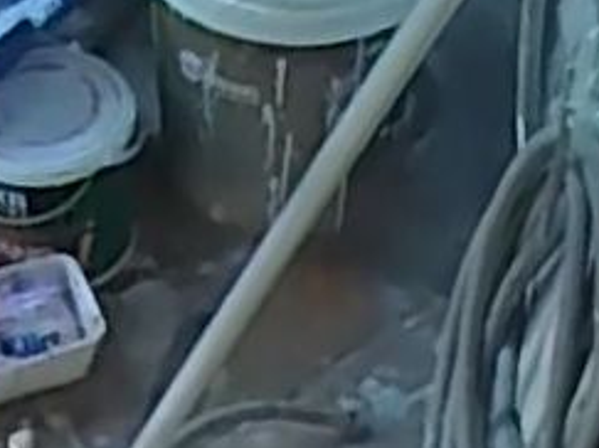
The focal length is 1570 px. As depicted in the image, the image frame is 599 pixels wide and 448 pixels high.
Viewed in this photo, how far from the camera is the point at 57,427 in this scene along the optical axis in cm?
155.8

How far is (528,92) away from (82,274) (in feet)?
1.705

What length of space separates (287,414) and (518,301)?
306 mm

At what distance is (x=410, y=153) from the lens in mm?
1807

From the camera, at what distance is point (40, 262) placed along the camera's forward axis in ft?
5.250

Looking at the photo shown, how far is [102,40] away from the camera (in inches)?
74.94

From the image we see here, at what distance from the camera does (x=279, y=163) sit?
1.620 meters

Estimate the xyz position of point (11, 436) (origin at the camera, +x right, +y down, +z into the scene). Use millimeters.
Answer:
(-267, 199, 1505)

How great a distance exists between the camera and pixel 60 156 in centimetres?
159.2

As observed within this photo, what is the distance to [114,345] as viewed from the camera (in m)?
1.572

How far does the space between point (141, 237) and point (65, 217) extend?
0.324 feet

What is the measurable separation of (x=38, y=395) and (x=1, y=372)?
0.135ft

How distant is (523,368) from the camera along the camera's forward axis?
4.503ft

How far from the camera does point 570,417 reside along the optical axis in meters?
1.162

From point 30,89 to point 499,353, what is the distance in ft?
1.814

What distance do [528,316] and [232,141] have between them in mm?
404

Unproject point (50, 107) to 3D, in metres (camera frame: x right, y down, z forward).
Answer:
(-0.248, -0.118, 1.609)

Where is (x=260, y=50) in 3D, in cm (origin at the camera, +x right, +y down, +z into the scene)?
(-3.8, -16.8, 152.5)
